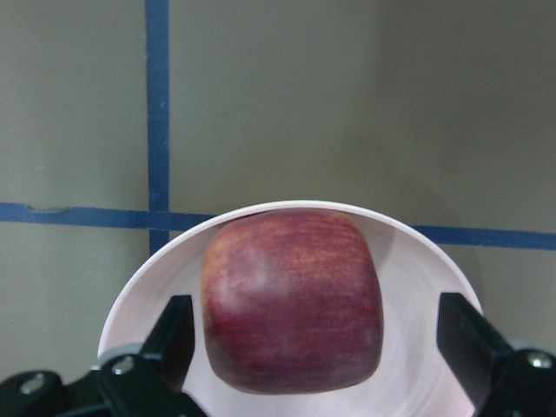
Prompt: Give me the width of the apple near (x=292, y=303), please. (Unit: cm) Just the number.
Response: 6.4

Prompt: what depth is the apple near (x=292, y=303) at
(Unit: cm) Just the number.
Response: 13.7

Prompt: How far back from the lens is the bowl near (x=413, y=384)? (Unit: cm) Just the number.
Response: 23.5

